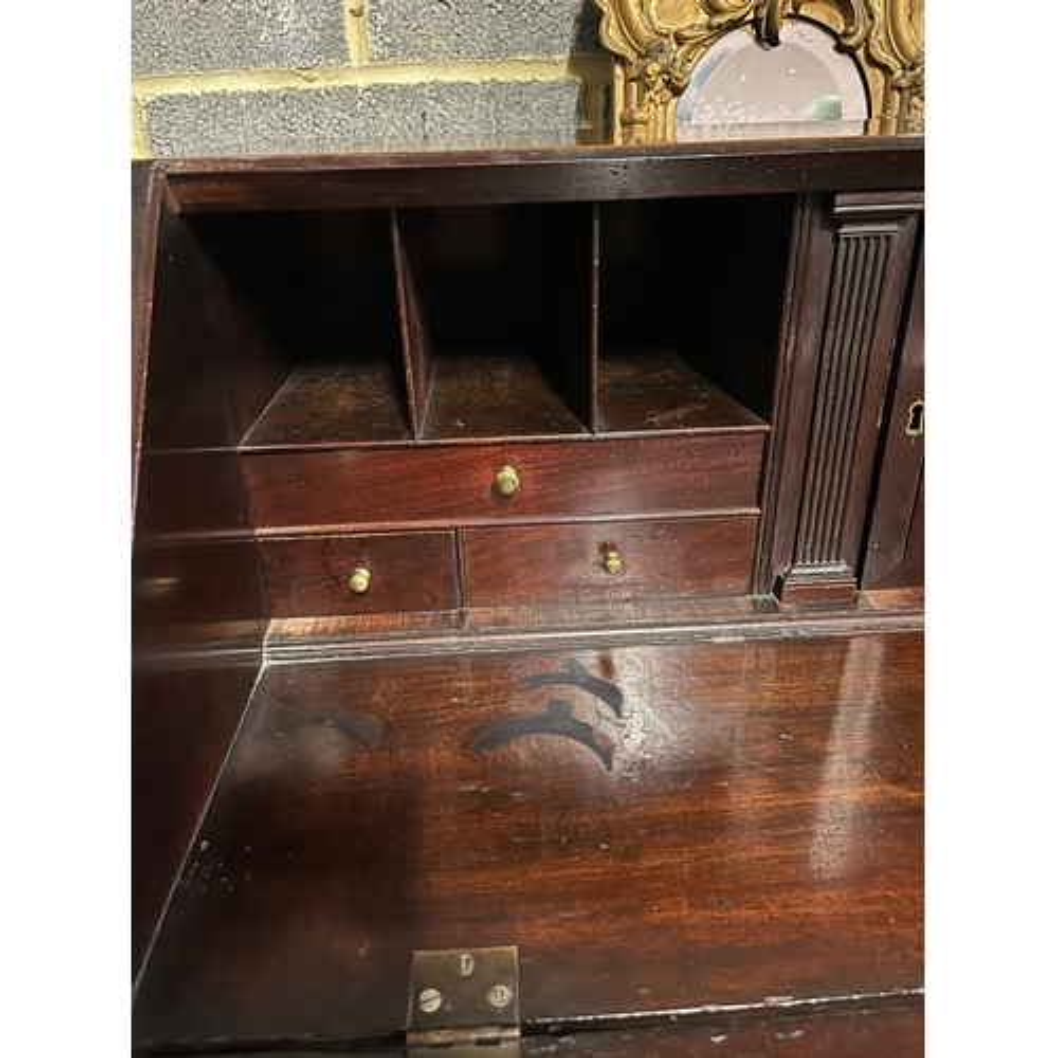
[request] What is the maximum extent of the drawer front at x=477, y=491?
[reply] About 353 millimeters.
